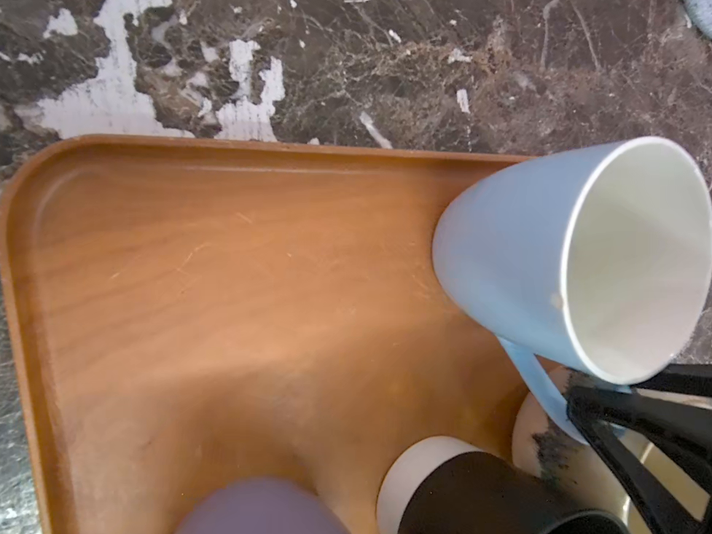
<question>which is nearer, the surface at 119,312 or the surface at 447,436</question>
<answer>The surface at 119,312</answer>
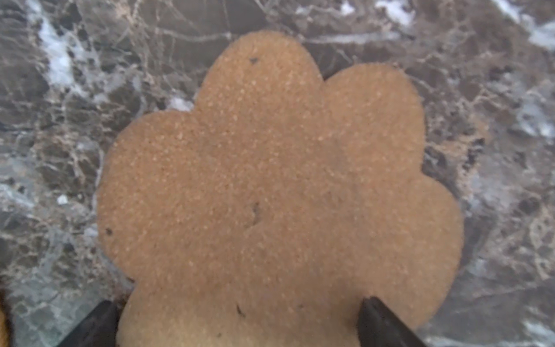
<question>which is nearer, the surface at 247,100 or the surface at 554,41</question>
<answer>The surface at 247,100</answer>
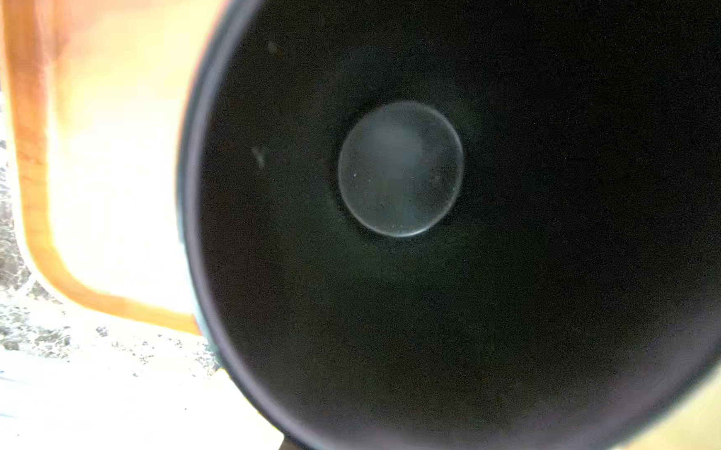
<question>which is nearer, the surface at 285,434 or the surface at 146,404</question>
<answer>The surface at 285,434</answer>
